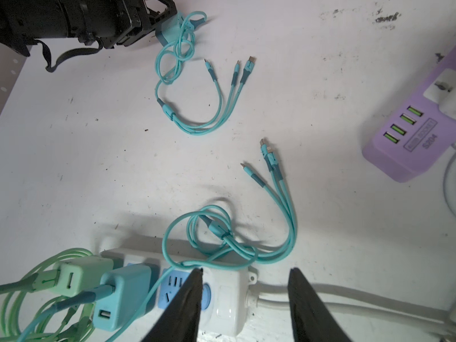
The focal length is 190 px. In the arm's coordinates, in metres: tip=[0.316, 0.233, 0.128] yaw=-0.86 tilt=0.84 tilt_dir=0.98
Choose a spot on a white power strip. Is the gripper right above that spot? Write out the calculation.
White power strip: at (223, 318)
Spot straight below the gripper: (275, 256)
Offset right in the picture ≈ -0.046 m
Offset up in the picture ≈ -0.046 m
Picture right, in the arm's axes = (cos(yaw), sin(yaw)) = (cos(-0.86), sin(-0.86)) = (0.652, -0.758)
Picture up, in the arm's axes = (-sin(yaw), cos(yaw)) = (0.758, 0.652)
Move = offset right × picture right + offset up × picture up = -0.046 × (0.652, -0.758) + (-0.046) × (0.758, 0.652) = (-0.065, 0.005) m
New position = tip + move = (0.316, 0.233) + (-0.065, 0.005) = (0.251, 0.238) m
Length of the move = √((-0.065)² + 0.005²) = 0.065 m
Lined up (within 0.02 m)? 0.065 ≥ 0.02, so no
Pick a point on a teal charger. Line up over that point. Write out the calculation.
Teal charger: at (131, 279)
Spot straight below the gripper: (275, 256)
Offset right in the picture ≈ -0.119 m
Offset up in the picture ≈ -0.015 m
Picture right, in the arm's axes = (cos(yaw), sin(yaw)) = (cos(-0.86), sin(-0.86)) = (0.652, -0.758)
Picture up, in the arm's axes = (-sin(yaw), cos(yaw)) = (0.758, 0.652)
Move = offset right × picture right + offset up × picture up = -0.119 × (0.652, -0.758) + (-0.015) × (0.758, 0.652) = (-0.089, 0.080) m
New position = tip + move = (0.316, 0.233) + (-0.089, 0.080) = (0.227, 0.313) m
Length of the move = √((-0.089)² + 0.080²) = 0.120 m
Lined up before moving (within 0.02 m)? 0.120 ≥ 0.02, so no
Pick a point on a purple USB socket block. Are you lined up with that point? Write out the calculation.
Purple USB socket block: at (404, 155)
Spot straight below the gripper: (275, 256)
Offset right in the picture ≈ 0.120 m
Offset up in the picture ≈ 0.079 m
Picture right, in the arm's axes = (cos(yaw), sin(yaw)) = (cos(-0.86), sin(-0.86)) = (0.652, -0.758)
Picture up, in the arm's axes = (-sin(yaw), cos(yaw)) = (0.758, 0.652)
Move = offset right × picture right + offset up × picture up = 0.120 × (0.652, -0.758) + 0.079 × (0.758, 0.652) = (0.138, -0.039) m
New position = tip + move = (0.316, 0.233) + (0.138, -0.039) = (0.454, 0.194) m
Length of the move = √(0.138² + (-0.039)²) = 0.143 m
Lined up (within 0.02 m)? 0.143 ≥ 0.02, so no
